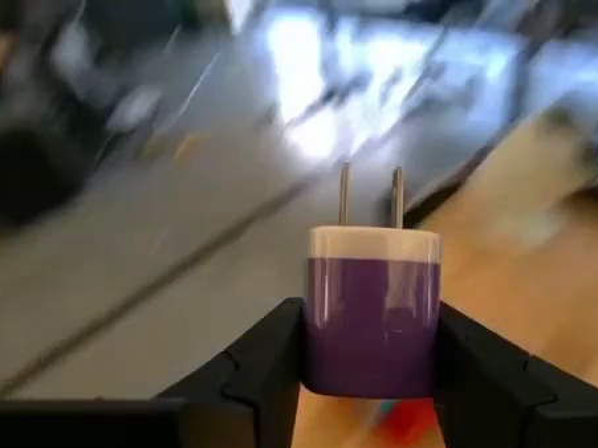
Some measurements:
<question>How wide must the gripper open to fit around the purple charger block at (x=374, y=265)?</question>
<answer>2.7 cm</answer>
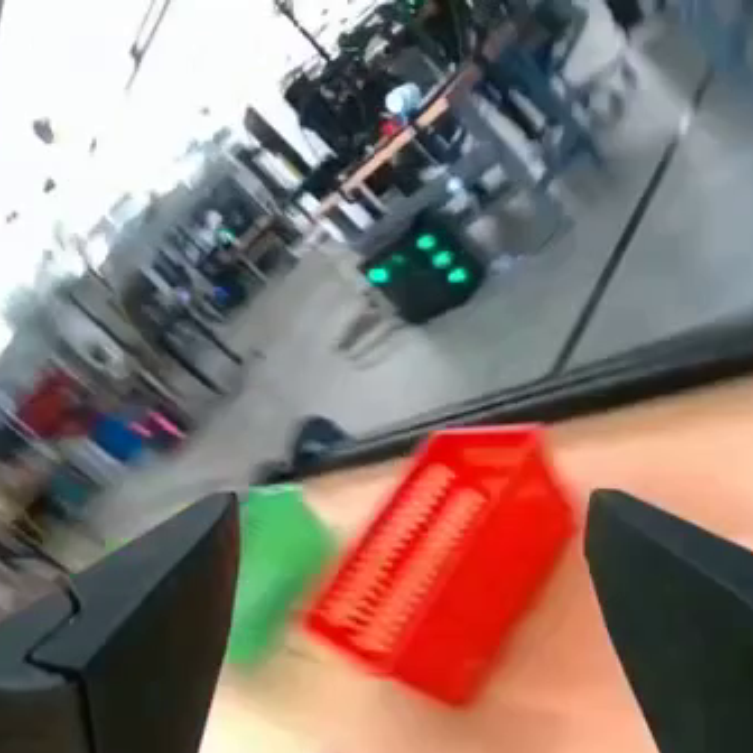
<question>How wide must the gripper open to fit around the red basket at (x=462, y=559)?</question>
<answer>14.6 cm</answer>
